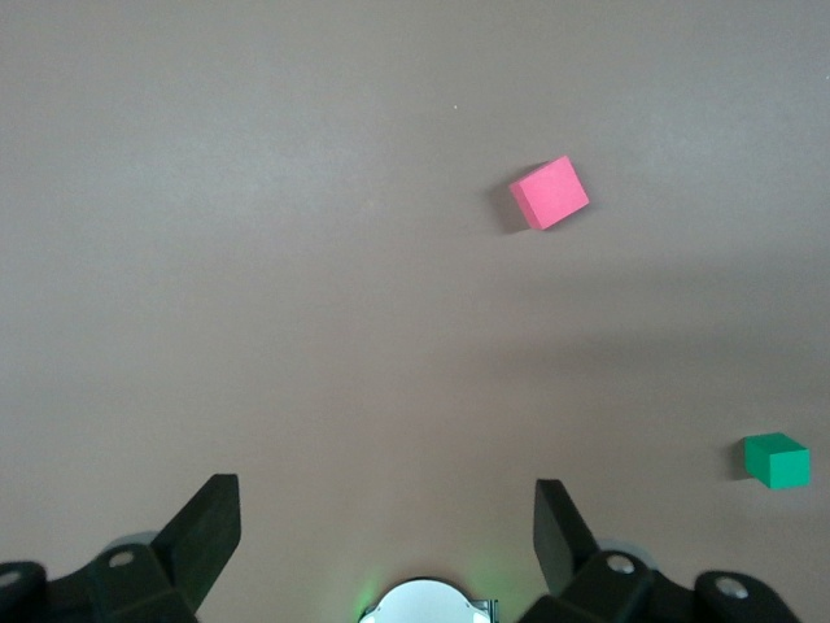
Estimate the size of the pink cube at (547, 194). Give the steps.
Actual size ≈ 6.8 cm
Edges: (522, 208), (578, 179)
Apparent size = sqrt((578 - 522)^2 + (208 - 179)^2) = 63 px
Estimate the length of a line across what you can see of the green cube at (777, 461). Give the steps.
Actual size ≈ 6.9 cm
Edges: (775, 434), (779, 488)
Apparent size = sqrt((779 - 775)^2 + (488 - 434)^2) = 54 px
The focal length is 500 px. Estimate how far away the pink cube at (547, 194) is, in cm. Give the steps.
Depth = focal length * actual size / apparent size = 500 * 6.8 / 63 = 54.0 cm
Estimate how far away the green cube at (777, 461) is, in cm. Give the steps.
Depth = focal length * actual size / apparent size = 500 * 6.9 / 54 = 63.9 cm
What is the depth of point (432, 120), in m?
0.59
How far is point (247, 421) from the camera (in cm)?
66.5
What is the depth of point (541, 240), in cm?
61.9
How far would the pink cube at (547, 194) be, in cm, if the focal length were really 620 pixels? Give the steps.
Depth = focal length * actual size / apparent size = 620 * 6.8 / 63 = 66.9 cm
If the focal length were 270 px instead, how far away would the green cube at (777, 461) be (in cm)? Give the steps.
Depth = focal length * actual size / apparent size = 270 * 6.9 / 54 = 34.5 cm
